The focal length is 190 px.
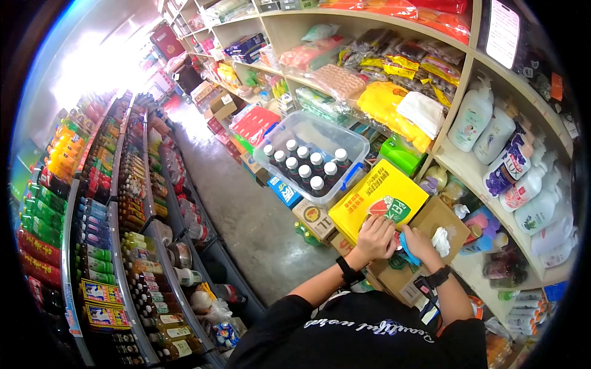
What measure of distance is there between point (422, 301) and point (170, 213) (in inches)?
71.58

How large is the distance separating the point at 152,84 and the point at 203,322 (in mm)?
4885

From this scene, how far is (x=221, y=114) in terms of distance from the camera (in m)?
1.543

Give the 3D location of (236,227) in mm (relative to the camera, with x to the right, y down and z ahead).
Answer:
(-599, 417, 1730)

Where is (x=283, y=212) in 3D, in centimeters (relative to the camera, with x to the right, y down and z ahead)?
(-13.0, 25.7, 171.6)

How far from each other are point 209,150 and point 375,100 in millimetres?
2257

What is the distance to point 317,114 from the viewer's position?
889mm

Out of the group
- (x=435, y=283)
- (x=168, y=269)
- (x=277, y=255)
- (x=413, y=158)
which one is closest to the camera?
(x=435, y=283)

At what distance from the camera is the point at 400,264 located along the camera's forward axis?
1.534ft

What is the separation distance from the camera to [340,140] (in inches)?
33.80

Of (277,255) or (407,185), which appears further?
(277,255)

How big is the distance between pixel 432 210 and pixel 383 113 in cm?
35.8

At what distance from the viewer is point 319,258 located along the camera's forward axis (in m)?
1.438

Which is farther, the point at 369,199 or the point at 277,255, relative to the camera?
the point at 277,255

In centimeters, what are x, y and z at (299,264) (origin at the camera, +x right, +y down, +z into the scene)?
(1.3, 65.6, 145.0)

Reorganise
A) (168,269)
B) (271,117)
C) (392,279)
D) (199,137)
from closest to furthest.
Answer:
1. (392,279)
2. (168,269)
3. (271,117)
4. (199,137)

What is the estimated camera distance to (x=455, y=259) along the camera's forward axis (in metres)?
0.617

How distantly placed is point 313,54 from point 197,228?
149.3 centimetres

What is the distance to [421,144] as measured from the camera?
46.2 cm

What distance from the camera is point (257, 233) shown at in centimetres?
164.3

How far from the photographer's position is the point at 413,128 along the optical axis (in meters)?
0.472

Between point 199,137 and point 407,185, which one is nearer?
point 407,185

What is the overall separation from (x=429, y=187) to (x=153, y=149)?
2.458 metres
